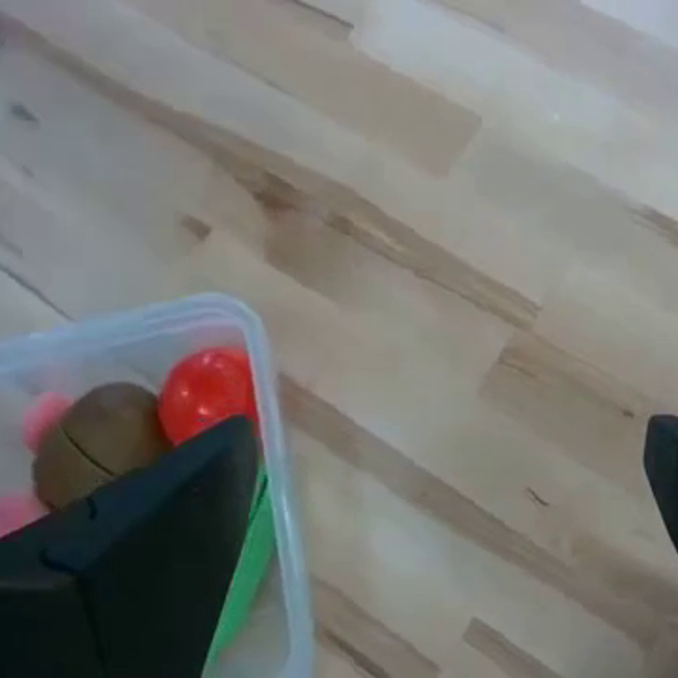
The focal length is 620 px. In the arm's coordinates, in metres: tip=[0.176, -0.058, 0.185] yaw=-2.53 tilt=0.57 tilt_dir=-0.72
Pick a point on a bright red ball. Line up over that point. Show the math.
Bright red ball: pixel (204, 392)
Where the gripper would land: (498, 455)
Gap right in the picture ≈ -0.130 m
Gap up in the picture ≈ 0.027 m
Picture right, in the arm's axes = (cos(yaw), sin(yaw)) = (cos(-2.53), sin(-2.53)) = (-0.819, -0.574)
Picture up, in the arm's axes = (-sin(yaw), cos(yaw)) = (0.574, -0.819)
Move = gap right × picture right + gap up × picture up = -0.130 × (-0.819, -0.574) + 0.027 × (0.574, -0.819) = (0.122, 0.053) m
Target = tip + move = (0.176, -0.058) + (0.122, 0.053) = (0.298, -0.005) m
Distance to move = √(0.122² + 0.053²) = 0.133 m
Lined up before the move (within 0.02 m)? 0.133 ≥ 0.02, so no
